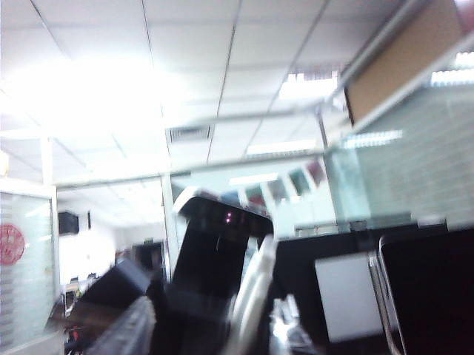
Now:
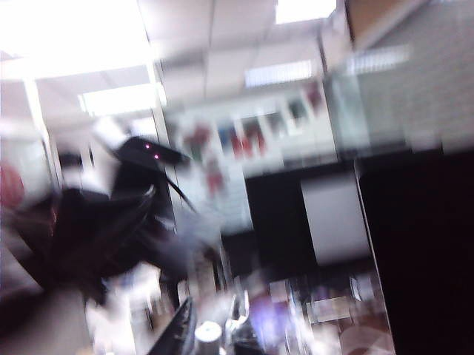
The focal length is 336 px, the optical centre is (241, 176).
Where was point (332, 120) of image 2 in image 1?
[333, 191]
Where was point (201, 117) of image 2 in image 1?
[206, 181]
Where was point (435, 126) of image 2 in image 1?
[433, 201]
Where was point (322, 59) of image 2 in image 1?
[322, 133]
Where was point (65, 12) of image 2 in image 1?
[87, 81]
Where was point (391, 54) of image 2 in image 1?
[388, 131]
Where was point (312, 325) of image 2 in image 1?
out of view
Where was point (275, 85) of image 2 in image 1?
[278, 155]
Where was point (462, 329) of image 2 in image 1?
out of view
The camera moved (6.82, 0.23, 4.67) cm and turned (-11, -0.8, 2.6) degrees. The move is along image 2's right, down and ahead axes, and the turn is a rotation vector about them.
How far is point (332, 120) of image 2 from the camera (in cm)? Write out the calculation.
Same point in image 1: (333, 191)
Lens distortion: small
With the camera's turn undone = (333, 191) rotated by (11, 0.8, -2.6) degrees = (338, 122)
Disparity in x = 338 - 332 = 6 px, too small to triangulate
Estimated depth ~ 357.5 cm
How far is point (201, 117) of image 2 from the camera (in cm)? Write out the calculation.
Same point in image 1: (206, 181)
Lens distortion: small
With the camera's turn undone = (206, 181) rotated by (11, 0.8, -2.6) degrees = (209, 117)
Disparity in x = 209 - 201 = 8 px, too small to triangulate
Estimated depth ~ 331.0 cm
